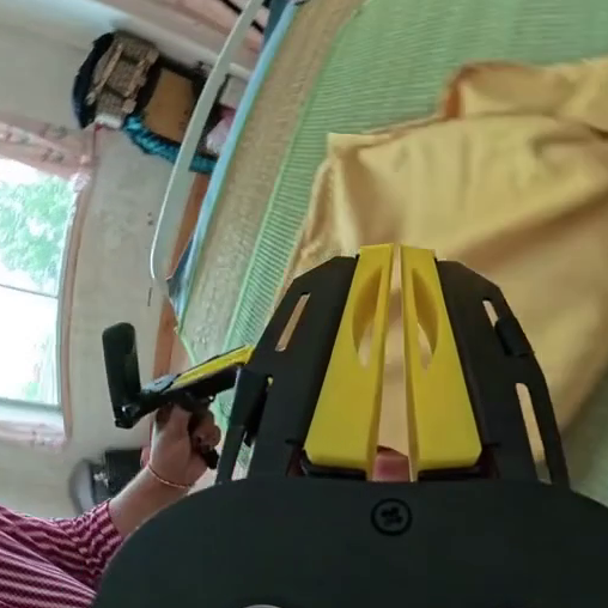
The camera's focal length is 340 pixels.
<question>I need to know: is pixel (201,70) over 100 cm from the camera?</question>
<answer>yes</answer>
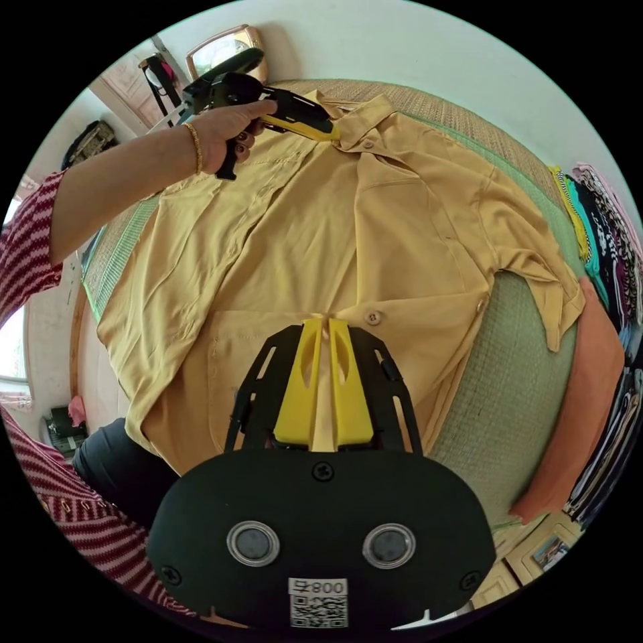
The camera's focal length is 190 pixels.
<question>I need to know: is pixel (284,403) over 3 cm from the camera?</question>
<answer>yes</answer>
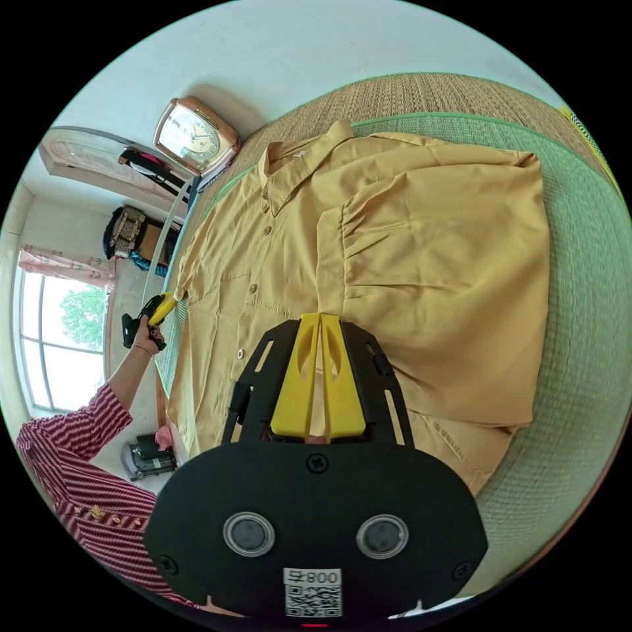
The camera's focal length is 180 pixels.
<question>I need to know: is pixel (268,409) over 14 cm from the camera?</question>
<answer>no</answer>
